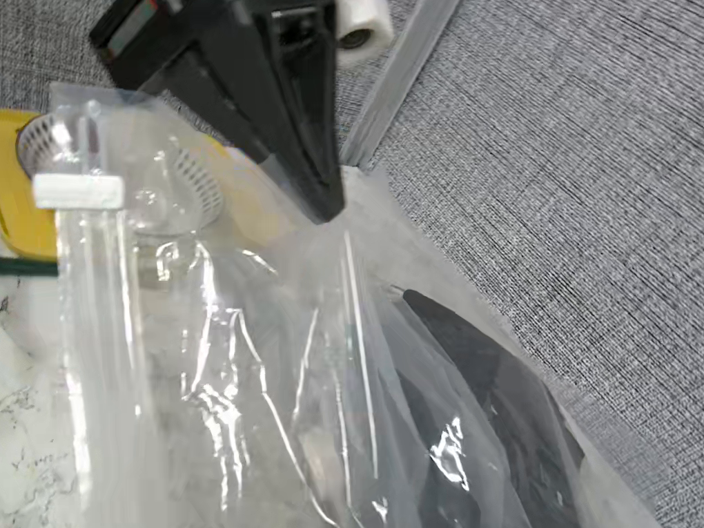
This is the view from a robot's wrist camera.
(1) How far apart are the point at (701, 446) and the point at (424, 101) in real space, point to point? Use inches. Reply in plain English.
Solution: roughly 23.6 inches
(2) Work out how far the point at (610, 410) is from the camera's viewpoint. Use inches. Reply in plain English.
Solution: 23.9 inches, roughly.
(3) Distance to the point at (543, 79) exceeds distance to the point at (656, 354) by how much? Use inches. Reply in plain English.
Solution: The point at (543, 79) is 4.9 inches farther back.
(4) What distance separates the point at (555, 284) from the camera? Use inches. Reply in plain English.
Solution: It's 26.4 inches away.
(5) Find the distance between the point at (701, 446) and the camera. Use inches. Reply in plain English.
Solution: Approximately 21.5 inches.
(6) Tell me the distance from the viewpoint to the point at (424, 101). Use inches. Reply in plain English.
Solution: It's roughly 33.8 inches from the lens.
